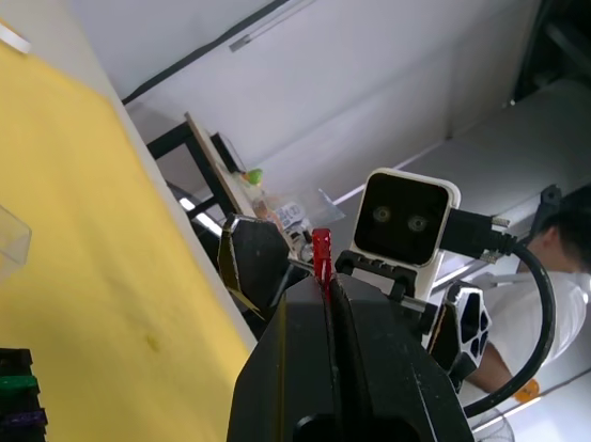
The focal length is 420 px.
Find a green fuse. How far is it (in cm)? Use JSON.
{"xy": [8, 383], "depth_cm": 17.1}
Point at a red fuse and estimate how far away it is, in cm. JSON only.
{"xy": [321, 235], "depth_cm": 11.6}
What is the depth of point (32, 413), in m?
0.173
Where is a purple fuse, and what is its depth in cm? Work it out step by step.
Pixel: (29, 419)
Edges: (2, 420), (45, 417)
Apparent size = sqrt((45 - 2)^2 + (420 - 417)^2) = 43 px
Actual size: about 1.6 cm
Distance from the camera = focal length * actual size / apparent size = 420 * 1.6 / 43 = 15.6 cm
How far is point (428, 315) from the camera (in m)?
0.193
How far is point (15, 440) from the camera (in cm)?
16.3
